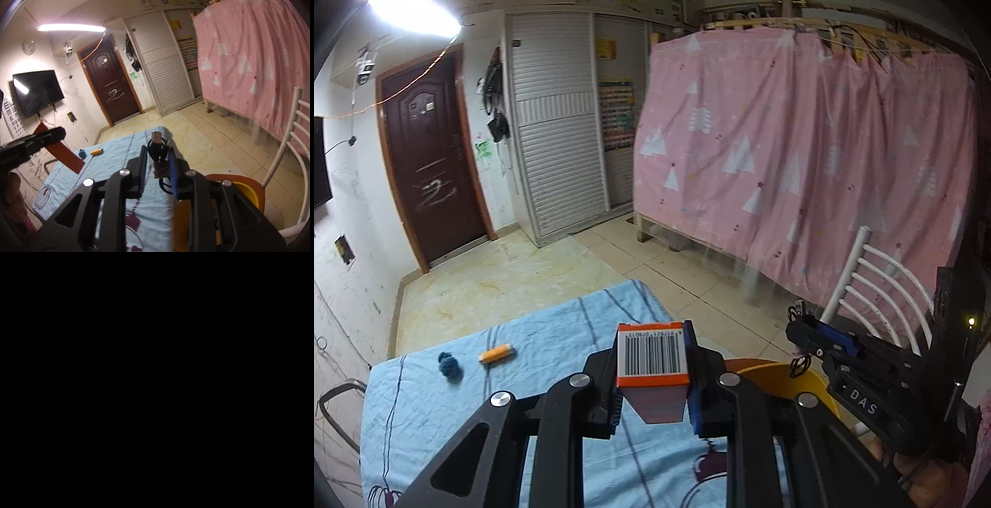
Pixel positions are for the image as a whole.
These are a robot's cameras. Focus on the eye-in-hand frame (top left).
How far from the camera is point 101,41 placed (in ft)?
6.812

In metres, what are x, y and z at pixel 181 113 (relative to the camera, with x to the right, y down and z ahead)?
(0.451, -0.164, 2.152)

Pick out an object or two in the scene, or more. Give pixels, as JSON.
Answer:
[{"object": "coiled black USB cable", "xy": [157, 147]}, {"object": "white slatted chair", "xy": [283, 144]}, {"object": "wall TV", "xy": [37, 93]}, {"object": "yellow bin", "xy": [246, 194]}]

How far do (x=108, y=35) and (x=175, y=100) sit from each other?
211.8cm

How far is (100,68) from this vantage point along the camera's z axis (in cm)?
232.0

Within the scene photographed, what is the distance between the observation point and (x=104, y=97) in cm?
256.4

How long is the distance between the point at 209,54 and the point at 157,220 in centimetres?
165.5

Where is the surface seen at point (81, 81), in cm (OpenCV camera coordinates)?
(-173.2, -93.0, 222.7)

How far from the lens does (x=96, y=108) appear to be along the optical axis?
2.554m

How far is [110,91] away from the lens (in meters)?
2.566

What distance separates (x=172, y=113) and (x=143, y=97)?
84.6 cm

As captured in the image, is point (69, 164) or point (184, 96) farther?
point (184, 96)

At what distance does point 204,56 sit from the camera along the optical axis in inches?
54.06

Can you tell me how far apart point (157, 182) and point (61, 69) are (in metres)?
2.606

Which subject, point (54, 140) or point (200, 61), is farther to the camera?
point (200, 61)

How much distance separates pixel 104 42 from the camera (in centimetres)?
210.1

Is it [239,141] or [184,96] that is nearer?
[239,141]

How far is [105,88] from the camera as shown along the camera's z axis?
2509 mm
